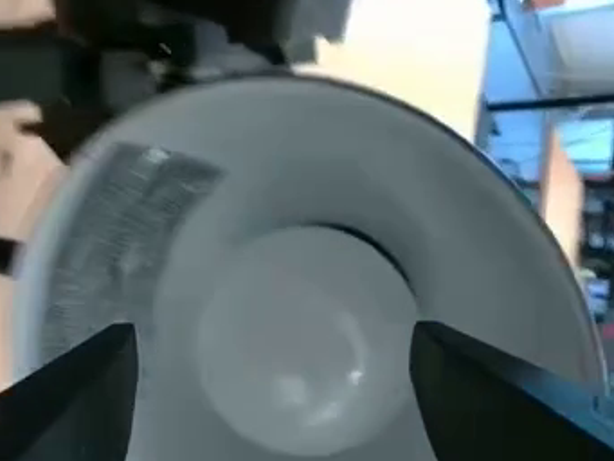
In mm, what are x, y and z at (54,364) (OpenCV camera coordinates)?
(-37, 20, 80)

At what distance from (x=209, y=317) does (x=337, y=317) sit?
0.116ft

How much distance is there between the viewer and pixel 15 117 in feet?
1.32

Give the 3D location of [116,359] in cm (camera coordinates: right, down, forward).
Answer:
(-2.9, 2.0, 8.5)

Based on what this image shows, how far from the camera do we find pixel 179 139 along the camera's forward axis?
0.13 m

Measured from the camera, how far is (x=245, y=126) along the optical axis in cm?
13.3

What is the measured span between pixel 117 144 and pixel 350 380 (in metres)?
0.09

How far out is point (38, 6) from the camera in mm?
413

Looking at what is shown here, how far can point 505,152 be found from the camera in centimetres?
372.7

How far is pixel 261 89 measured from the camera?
4.95 inches

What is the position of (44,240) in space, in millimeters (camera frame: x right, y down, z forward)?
(-58, 2, 123)

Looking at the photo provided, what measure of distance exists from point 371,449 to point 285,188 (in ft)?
0.25

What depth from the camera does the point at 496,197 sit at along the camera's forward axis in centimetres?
13.4

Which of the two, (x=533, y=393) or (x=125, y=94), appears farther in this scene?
(x=125, y=94)

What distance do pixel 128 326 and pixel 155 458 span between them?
0.223 feet

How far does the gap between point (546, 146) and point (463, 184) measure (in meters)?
2.27

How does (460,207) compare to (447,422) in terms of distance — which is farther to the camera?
(460,207)

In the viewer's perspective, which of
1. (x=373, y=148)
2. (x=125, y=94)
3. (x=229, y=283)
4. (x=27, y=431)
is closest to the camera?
(x=27, y=431)

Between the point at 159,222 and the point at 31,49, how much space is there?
2.55 inches

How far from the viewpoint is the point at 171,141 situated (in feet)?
0.43

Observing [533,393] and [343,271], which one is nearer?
[533,393]

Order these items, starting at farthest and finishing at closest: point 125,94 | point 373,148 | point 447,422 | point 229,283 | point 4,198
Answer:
point 4,198, point 125,94, point 229,283, point 373,148, point 447,422

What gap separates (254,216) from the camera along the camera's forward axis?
0.503 ft
